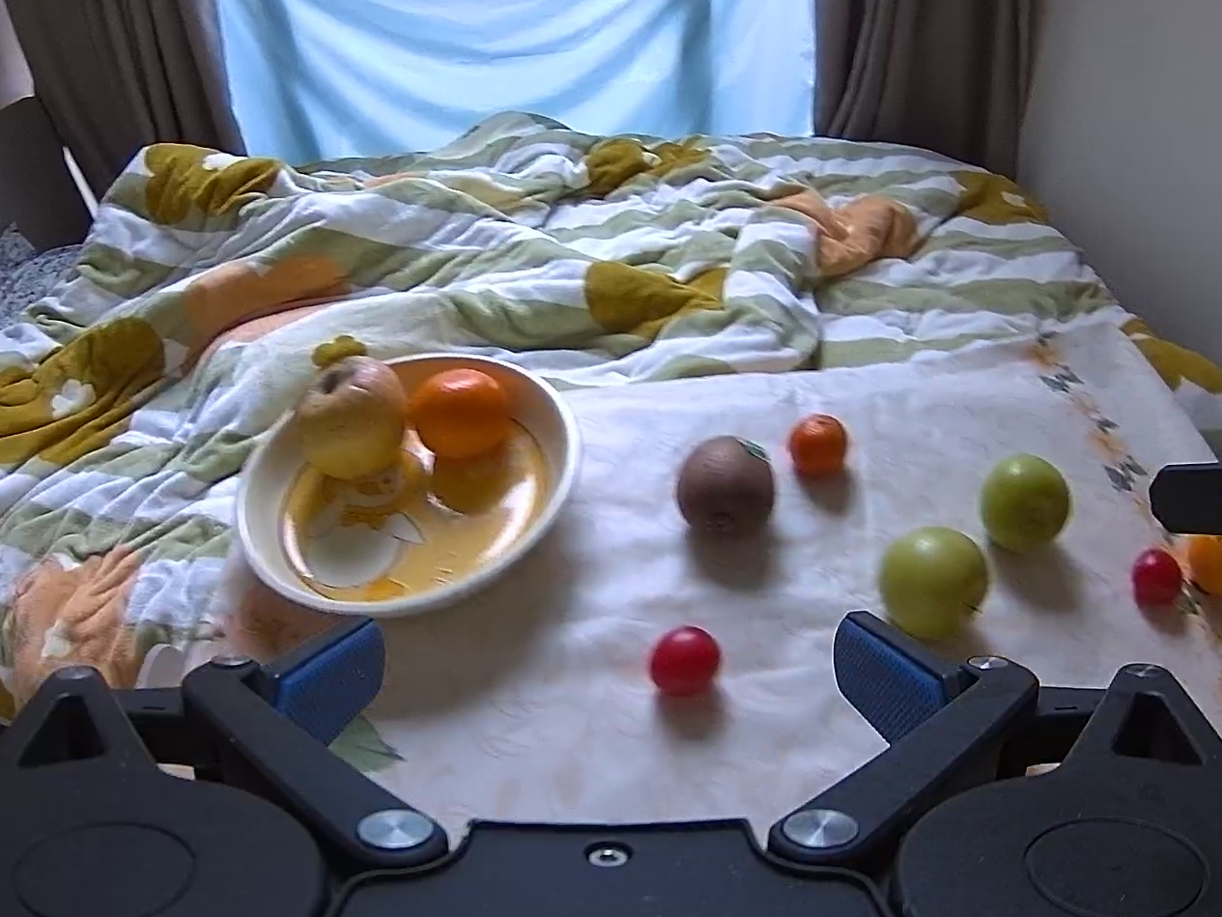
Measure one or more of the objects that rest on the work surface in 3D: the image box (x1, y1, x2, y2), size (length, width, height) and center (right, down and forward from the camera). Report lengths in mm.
- green apple: [878, 527, 989, 641]; [47, 41, 45]; [147, 63, 308] mm
- small red fruit: [649, 626, 721, 697]; [29, 23, 22]; [32, 91, 304] mm
- green apple: [980, 454, 1071, 554]; [46, 37, 46]; [215, 30, 335] mm

